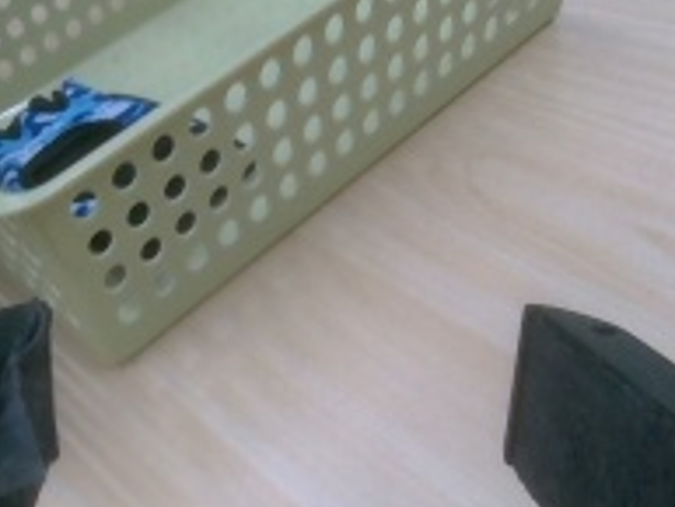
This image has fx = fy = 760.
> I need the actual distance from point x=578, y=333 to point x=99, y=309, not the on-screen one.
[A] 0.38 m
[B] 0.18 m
[B]
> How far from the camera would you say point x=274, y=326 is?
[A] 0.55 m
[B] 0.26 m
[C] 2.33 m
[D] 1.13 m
[B]
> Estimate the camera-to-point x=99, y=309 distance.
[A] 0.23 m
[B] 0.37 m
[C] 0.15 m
[A]
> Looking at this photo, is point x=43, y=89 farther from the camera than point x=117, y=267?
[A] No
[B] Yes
[B]
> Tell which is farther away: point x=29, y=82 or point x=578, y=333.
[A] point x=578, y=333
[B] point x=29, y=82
[B]
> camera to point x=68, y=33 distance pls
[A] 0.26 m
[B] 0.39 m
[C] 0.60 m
[B]
